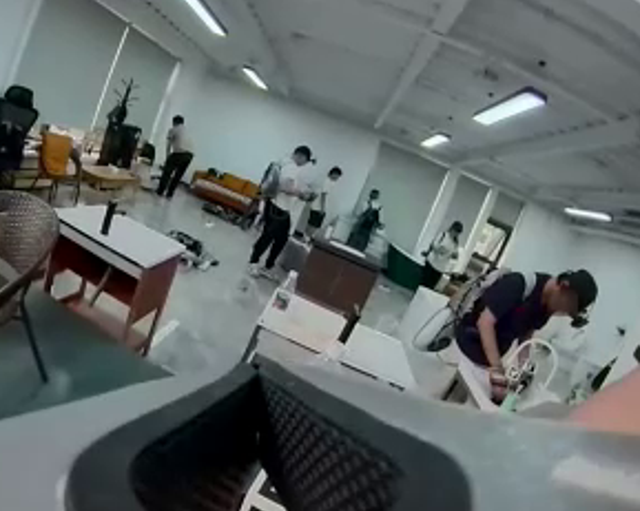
Query: Tell me if pixel (83, 326) is farther away than pixel (114, 147). Answer yes or no.
Result: No
Query: what is distance of pixel (260, 71) to the camera
Answer in metres. Number only.
Result: 4.65
Query: Does pixel (503, 235) lie farther from the camera than pixel (519, 21)? Answer yes or no.
Result: Yes
